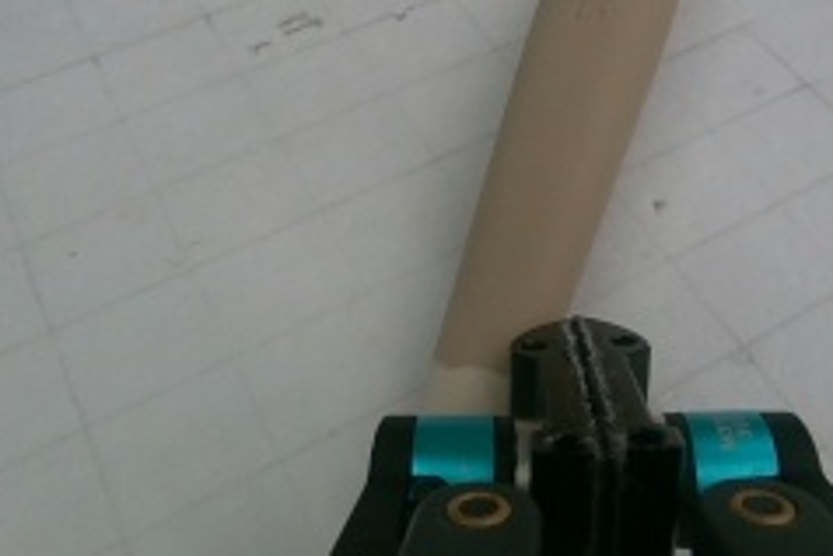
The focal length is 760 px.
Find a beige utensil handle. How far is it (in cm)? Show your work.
Position in the image: (600, 33)
Opposite edges: (496, 155), (606, 192)
Size in the image = √((606 − 496)² + (192 − 155)²) = 116 px
Real size ≈ 1.8 cm
Depth = focal length × real size / size in the image = 760 × 1.8 / 116 = 11.8 cm
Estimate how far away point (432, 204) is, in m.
0.135
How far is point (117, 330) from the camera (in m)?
0.123
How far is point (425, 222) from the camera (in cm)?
13.3
